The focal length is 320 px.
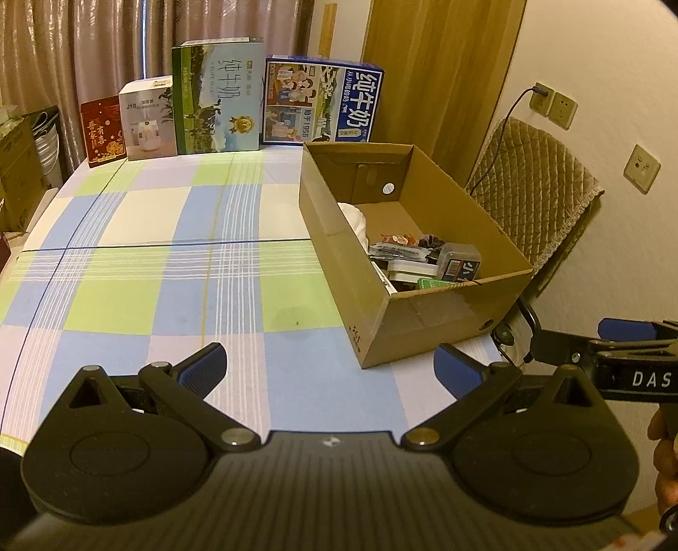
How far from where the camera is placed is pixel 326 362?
1.178 ft

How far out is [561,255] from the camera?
69.4 centimetres

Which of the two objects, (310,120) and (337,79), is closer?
(337,79)

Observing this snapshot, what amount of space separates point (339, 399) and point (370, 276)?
142mm

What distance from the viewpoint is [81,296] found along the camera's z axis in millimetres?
359

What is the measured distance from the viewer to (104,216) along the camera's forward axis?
483 mm

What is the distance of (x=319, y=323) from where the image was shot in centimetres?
39.9

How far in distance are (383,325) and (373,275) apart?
4.9cm

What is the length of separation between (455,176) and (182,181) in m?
0.905

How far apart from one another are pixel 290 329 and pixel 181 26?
4.988ft

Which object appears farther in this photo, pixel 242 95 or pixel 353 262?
pixel 242 95

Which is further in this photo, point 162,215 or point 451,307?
point 162,215

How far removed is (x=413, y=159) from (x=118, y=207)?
22.60 inches

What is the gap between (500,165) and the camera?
0.832 metres

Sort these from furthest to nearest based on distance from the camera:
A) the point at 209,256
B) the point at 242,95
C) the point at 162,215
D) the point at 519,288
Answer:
the point at 242,95 > the point at 162,215 > the point at 209,256 > the point at 519,288

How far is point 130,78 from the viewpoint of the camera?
1126 millimetres

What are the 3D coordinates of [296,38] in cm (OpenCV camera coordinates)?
(-16.8, -111.1, 123.0)

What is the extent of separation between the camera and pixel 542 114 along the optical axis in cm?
69.1

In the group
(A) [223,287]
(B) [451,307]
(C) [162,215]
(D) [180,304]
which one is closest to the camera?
(B) [451,307]

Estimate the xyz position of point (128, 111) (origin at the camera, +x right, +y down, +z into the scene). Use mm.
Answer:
(-458, -355, 541)

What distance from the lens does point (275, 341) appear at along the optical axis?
0.370 m

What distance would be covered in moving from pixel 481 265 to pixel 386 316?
0.222 m

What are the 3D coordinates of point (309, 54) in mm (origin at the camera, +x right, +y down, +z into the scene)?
(-105, -1021, 1257)
